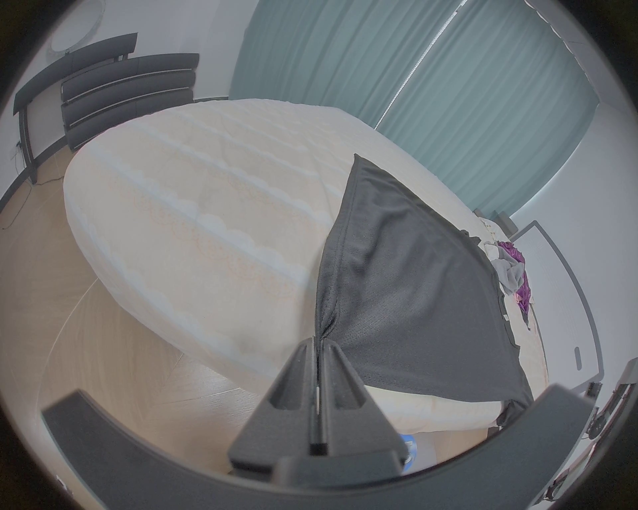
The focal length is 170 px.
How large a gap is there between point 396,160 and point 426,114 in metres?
1.090

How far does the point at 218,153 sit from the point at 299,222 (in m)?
0.148

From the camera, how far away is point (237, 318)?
10.8 centimetres

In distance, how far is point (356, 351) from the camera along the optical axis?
118 mm

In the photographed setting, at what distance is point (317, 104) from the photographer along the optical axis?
1.330 metres

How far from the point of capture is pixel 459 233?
381 mm

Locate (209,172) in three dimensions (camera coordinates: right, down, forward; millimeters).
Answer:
(-121, -91, 160)

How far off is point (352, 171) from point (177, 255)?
301 millimetres

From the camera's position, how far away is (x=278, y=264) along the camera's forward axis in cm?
13.9

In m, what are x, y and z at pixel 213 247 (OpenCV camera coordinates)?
(-0.083, -0.006, 0.123)

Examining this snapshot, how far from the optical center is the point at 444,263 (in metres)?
0.261

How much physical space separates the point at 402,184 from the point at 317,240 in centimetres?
31.4

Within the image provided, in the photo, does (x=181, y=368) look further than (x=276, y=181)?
Yes

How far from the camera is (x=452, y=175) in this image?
1.307 metres

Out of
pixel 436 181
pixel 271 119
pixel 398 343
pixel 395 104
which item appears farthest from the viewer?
pixel 395 104

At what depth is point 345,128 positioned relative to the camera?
1.890 ft

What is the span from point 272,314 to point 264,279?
0.090 feet

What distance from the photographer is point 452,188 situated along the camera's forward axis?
1394 millimetres

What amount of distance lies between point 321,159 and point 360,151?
21.7 centimetres

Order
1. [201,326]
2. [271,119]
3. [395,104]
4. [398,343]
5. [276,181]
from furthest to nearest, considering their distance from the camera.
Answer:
[395,104] → [271,119] → [276,181] → [398,343] → [201,326]

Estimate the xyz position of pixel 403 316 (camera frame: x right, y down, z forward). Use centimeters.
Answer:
(8.3, 6.0, 15.2)

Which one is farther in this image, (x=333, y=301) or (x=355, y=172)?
(x=355, y=172)

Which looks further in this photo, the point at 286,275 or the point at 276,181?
the point at 276,181
